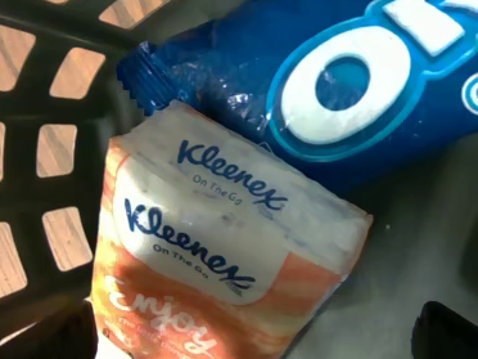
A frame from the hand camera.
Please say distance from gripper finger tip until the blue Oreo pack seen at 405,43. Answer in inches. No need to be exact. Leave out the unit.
3

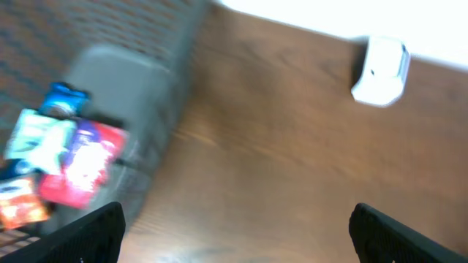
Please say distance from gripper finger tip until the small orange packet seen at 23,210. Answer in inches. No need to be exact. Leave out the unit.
16

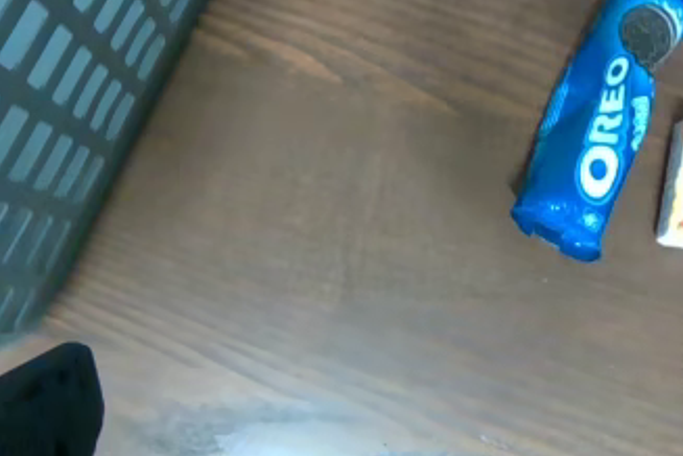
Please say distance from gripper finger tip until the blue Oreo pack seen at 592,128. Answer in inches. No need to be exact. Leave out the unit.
12

